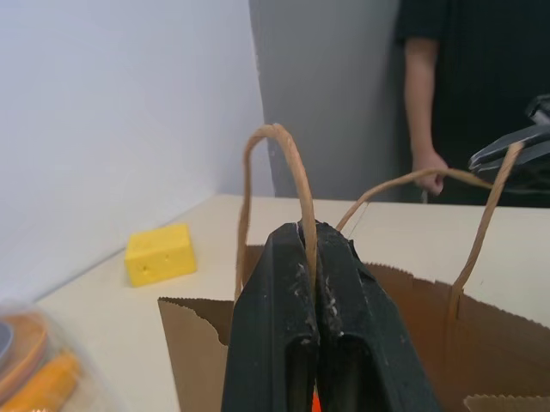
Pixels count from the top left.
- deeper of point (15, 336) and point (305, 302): Point (15, 336).
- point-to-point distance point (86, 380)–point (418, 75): 0.910 m.
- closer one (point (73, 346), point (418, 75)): Point (73, 346).
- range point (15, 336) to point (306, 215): 0.428 m.
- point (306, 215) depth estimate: 0.076 m.
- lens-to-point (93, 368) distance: 0.365 m.
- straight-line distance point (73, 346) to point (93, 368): 0.050 m.
